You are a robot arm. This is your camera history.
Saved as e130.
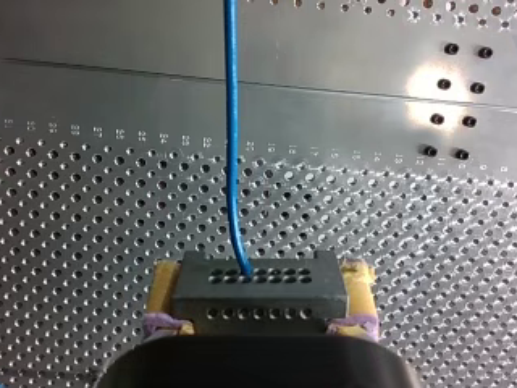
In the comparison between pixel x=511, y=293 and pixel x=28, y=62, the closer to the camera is pixel x=28, y=62.
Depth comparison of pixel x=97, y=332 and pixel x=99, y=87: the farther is pixel x=97, y=332.
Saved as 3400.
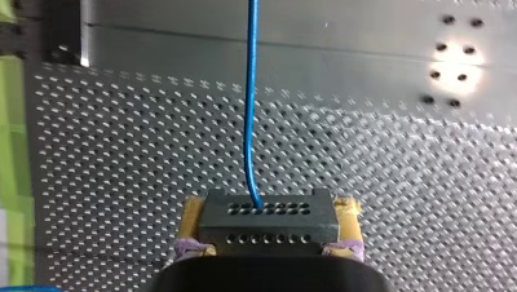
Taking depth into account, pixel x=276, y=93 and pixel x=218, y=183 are 14.3 centimeters apart.
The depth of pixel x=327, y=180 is 50.2 centimeters.
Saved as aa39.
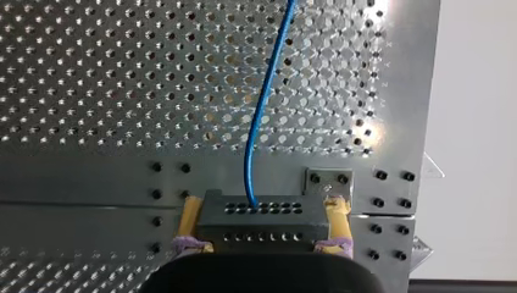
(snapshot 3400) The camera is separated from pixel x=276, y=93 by 47.7 centimeters.
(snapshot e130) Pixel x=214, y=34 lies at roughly 42.9 centimeters from the camera.
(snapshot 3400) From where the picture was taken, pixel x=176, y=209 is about 53.5 centimeters away.
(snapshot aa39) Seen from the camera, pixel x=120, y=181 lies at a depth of 39.7 centimeters.
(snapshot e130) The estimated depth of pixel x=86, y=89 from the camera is 44.0 centimeters.
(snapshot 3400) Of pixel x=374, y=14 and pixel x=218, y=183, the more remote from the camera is pixel x=218, y=183.
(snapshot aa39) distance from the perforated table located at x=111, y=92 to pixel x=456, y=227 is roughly 42.8 centimeters
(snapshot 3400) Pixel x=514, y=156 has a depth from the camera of 46.9 centimeters.
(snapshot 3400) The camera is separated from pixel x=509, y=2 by 42.1 centimeters.
